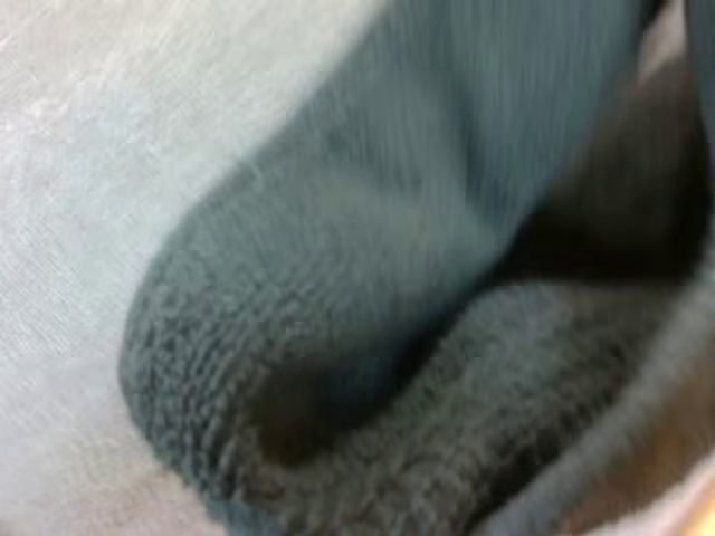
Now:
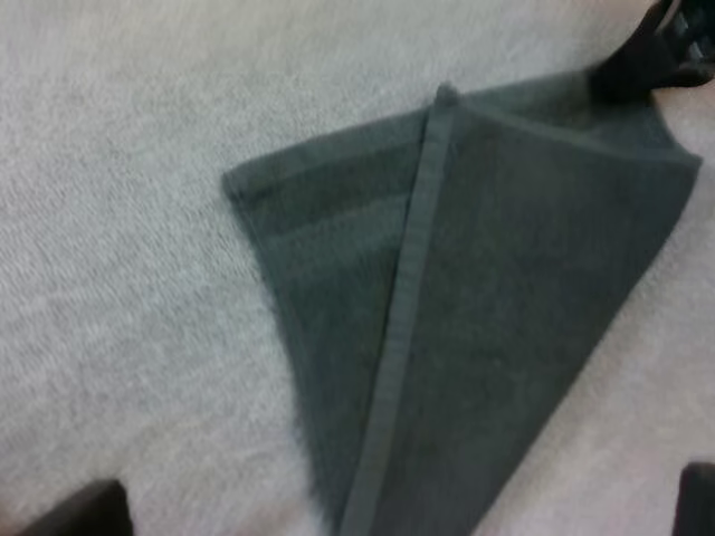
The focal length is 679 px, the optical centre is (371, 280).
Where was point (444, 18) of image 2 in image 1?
out of view
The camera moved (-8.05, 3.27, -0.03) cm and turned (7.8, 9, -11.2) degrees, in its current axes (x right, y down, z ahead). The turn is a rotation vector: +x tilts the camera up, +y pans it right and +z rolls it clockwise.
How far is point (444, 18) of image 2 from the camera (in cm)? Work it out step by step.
In image 1: out of view, so can't triangulate
Depth ~ 39.7 cm
